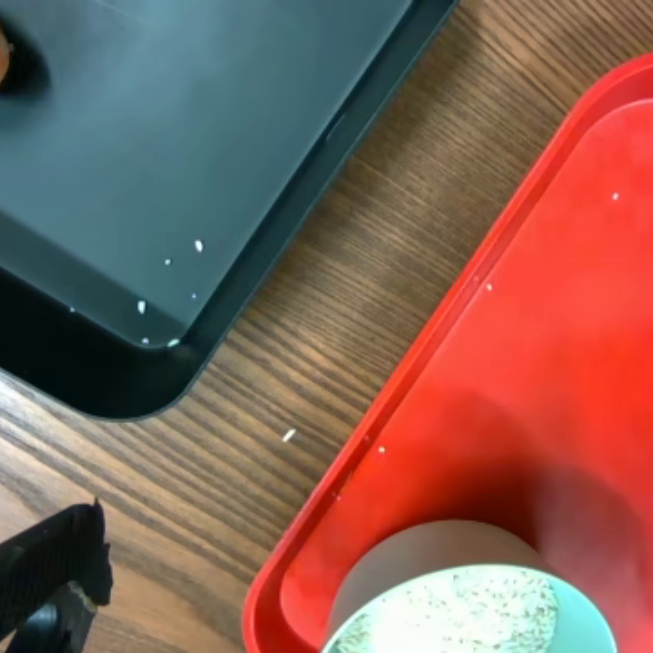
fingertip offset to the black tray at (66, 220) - left 11 cm / up 2 cm / forward 12 cm
